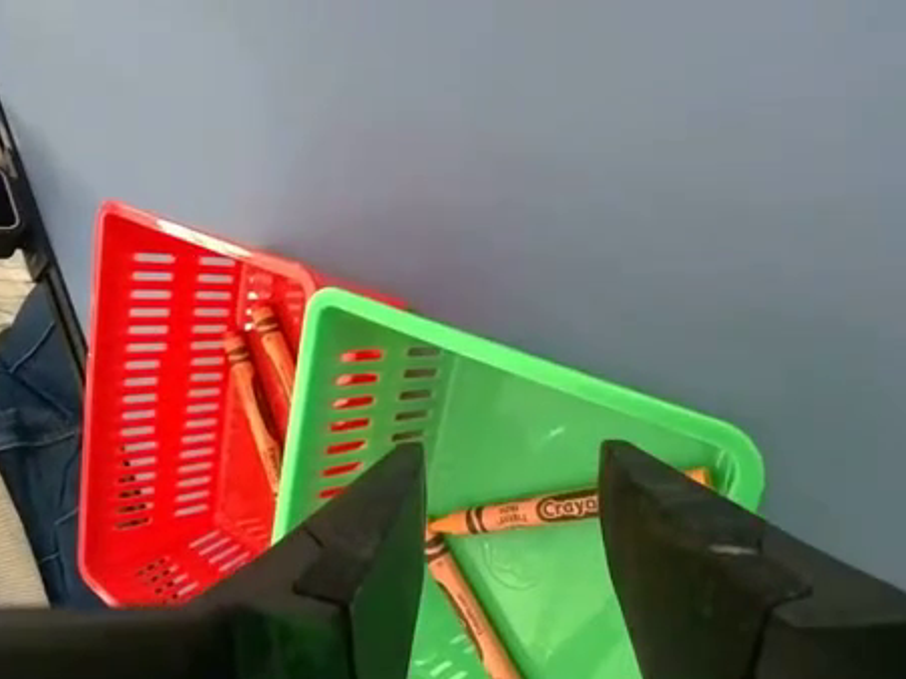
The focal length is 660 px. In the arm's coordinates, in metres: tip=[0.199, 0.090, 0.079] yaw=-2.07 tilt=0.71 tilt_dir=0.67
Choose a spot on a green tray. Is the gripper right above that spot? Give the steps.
Green tray: pixel (404, 380)
Spot straight below the gripper: (689, 403)
Offset right in the picture ~ -0.077 m
Offset up in the picture ~ 0.002 m
Picture right, in the arm's axes = (cos(yaw), sin(yaw)) = (cos(-2.07), sin(-2.07)) = (-0.479, -0.878)
Picture up, in the arm's axes = (-sin(yaw), cos(yaw)) = (0.878, -0.479)
Move = offset right * picture right + offset up * picture up = -0.077 * (-0.479, -0.878) + 0.002 * (0.878, -0.479) = (0.039, 0.067) m
New position = tip + move = (0.199, 0.090) + (0.039, 0.067) = (0.238, 0.157) m
Distance to move = sqrt(0.039**2 + 0.067**2) = 0.078 m
Lined up (within 0.02 m)? 0.078 >= 0.02, so no
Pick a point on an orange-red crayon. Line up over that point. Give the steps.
Orange-red crayon: pixel (448, 579)
Spot straight below the gripper: (689, 403)
Offset right in the picture ~ -0.070 m
Offset up in the picture ~ -0.063 m
Picture right, in the arm's axes = (cos(yaw), sin(yaw)) = (cos(-2.07), sin(-2.07)) = (-0.479, -0.878)
Picture up, in the arm's axes = (-sin(yaw), cos(yaw)) = (0.878, -0.479)
Move = offset right * picture right + offset up * picture up = -0.070 * (-0.479, -0.878) + (-0.063) * (0.878, -0.479) = (-0.022, 0.092) m
New position = tip + move = (0.199, 0.090) + (-0.022, 0.092) = (0.177, 0.182) m
Distance to move = sqrt((-0.022)**2 + 0.092**2) = 0.095 m
Lined up before moving (within 0.02 m)? 0.095 >= 0.02, so no
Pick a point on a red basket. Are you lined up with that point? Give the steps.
Red basket: pixel (175, 495)
Spot straight below the gripper: (689, 403)
Offset right in the picture ~ -0.208 m
Offset up in the picture ~ -0.058 m
Picture right, in the arm's axes = (cos(yaw), sin(yaw)) = (cos(-2.07), sin(-2.07)) = (-0.479, -0.878)
Picture up, in the arm's axes = (-sin(yaw), cos(yaw)) = (0.878, -0.479)
Move = offset right * picture right + offset up * picture up = -0.208 * (-0.479, -0.878) + (-0.058) * (0.878, -0.479) = (0.049, 0.210) m
New position = tip + move = (0.199, 0.090) + (0.049, 0.210) = (0.248, 0.300) m
Distance to move = sqrt(0.049**2 + 0.210**2) = 0.216 m
Lined up (within 0.02 m)? 0.216 >= 0.02, so no
